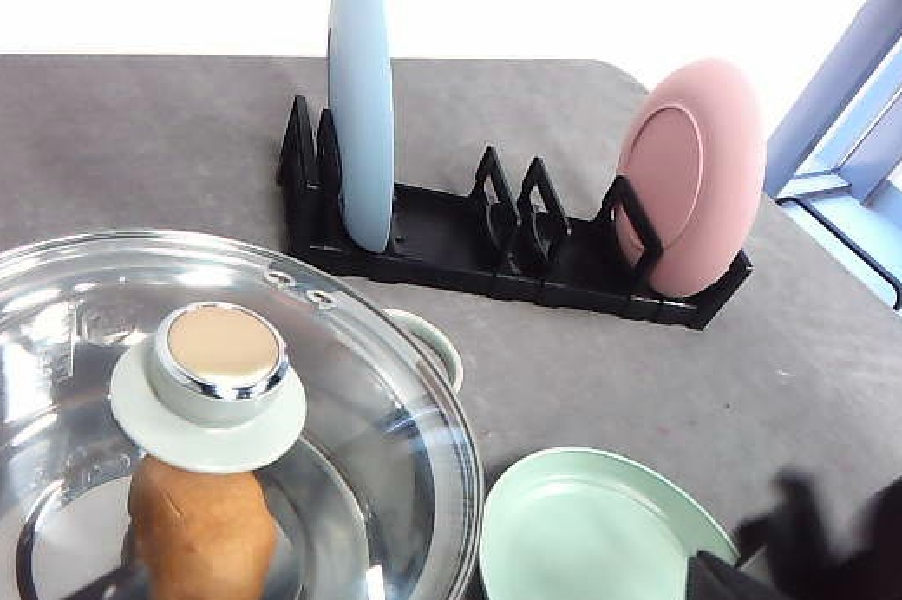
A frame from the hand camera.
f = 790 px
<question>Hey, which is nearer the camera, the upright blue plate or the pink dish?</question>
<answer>upright blue plate</answer>
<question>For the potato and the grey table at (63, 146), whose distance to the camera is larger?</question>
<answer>grey table</answer>
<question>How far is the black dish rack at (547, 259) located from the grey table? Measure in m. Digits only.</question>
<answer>0.404</answer>
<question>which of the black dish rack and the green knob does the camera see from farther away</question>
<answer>black dish rack</answer>
